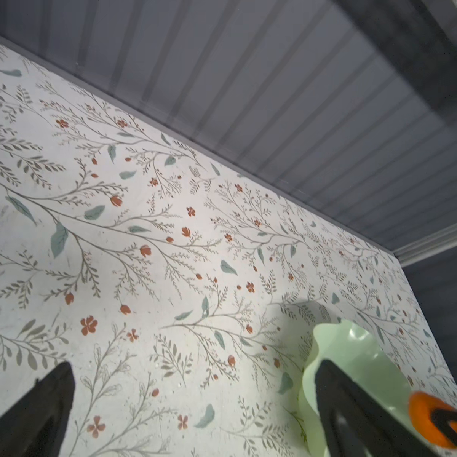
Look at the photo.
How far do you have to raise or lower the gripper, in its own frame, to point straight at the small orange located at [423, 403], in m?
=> You'd move 0.210 m down.
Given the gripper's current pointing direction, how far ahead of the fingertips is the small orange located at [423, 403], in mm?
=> Around 112 mm to go.
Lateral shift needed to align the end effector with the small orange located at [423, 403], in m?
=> Best guess: 0.263 m right.
